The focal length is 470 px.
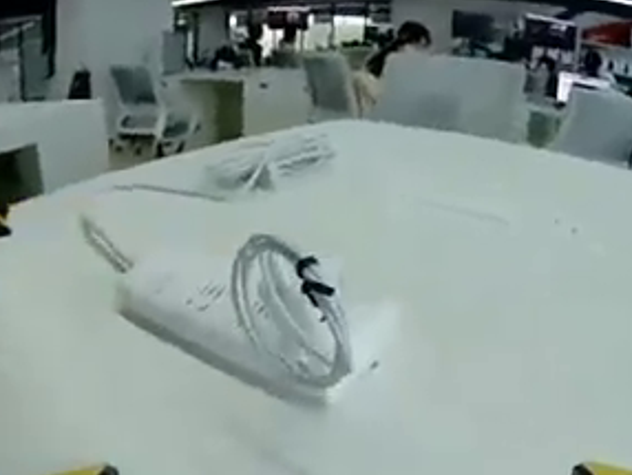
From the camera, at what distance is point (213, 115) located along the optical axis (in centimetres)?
353.1

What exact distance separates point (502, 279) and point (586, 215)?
30.7cm

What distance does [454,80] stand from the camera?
131.1 cm

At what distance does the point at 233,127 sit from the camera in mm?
3474

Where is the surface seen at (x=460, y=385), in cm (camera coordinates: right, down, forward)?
(9.3, 9.5, 28.1)

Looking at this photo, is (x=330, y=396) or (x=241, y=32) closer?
(x=330, y=396)

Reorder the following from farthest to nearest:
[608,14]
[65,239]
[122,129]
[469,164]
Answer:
1. [608,14]
2. [122,129]
3. [469,164]
4. [65,239]

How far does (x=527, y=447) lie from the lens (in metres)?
0.225

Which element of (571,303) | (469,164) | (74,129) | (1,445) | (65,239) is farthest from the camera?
(74,129)

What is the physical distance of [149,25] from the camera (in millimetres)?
4476

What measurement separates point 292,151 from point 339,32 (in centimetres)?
496.2

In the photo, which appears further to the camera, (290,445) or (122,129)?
(122,129)

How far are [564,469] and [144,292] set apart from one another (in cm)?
31.9

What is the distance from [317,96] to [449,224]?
2085mm

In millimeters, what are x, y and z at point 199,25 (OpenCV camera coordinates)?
(-1464, -2655, 5292)

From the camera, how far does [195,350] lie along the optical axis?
12.47 inches

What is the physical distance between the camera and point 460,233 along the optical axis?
0.523 m

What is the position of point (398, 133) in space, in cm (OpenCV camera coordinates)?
(20.8, -26.7, 115.9)

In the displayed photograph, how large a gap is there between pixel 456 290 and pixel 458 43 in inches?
205.71

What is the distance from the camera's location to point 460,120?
132.6 cm

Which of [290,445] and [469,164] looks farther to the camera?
[469,164]

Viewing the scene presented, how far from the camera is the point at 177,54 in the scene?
3957 mm

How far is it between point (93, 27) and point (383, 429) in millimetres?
5007
